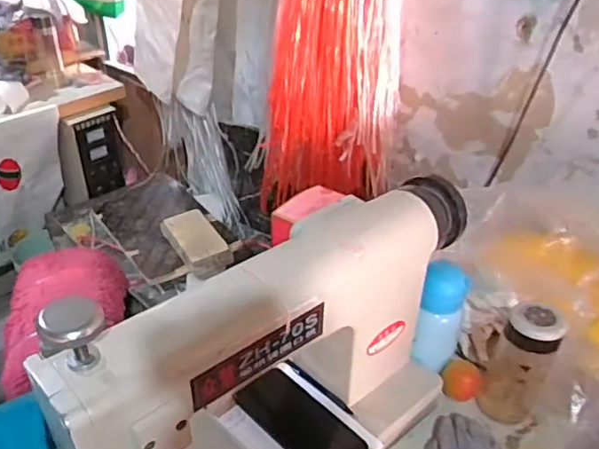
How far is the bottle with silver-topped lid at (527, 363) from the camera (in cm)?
73.4
